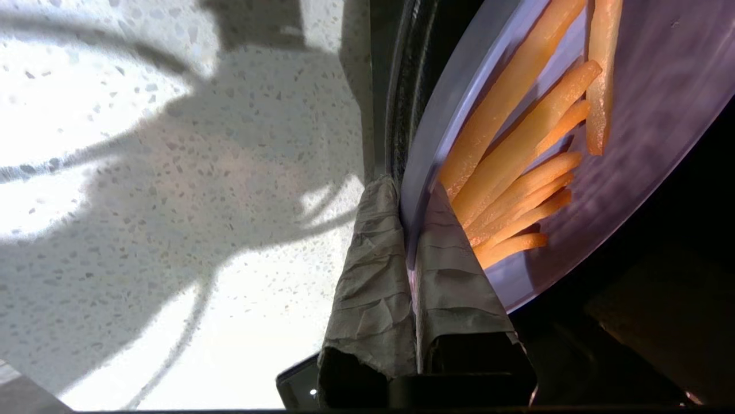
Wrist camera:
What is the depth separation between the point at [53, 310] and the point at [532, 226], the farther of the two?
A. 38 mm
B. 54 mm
B.

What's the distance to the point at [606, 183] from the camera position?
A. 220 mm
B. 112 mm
A.

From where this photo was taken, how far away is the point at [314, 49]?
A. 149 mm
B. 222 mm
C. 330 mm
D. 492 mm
A.

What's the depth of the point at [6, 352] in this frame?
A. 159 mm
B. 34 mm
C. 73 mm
A.

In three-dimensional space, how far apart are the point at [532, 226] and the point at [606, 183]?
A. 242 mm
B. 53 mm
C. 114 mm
B.

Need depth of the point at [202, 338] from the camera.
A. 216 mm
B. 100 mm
A.

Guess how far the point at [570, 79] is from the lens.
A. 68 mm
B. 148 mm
B.

